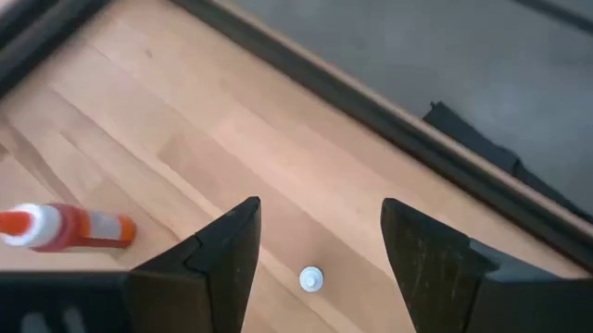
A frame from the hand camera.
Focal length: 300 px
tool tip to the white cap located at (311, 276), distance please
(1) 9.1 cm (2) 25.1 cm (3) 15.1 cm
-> 3
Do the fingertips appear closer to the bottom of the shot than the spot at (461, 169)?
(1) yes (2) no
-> 1
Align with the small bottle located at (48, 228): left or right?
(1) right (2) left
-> 2
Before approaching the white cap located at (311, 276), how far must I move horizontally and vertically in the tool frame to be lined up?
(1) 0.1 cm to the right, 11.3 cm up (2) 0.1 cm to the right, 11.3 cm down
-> 2
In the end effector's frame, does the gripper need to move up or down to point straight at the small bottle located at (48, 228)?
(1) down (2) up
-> 1
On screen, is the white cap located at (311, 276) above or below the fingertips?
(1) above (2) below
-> 2
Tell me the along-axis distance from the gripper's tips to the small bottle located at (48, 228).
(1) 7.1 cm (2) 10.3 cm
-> 1
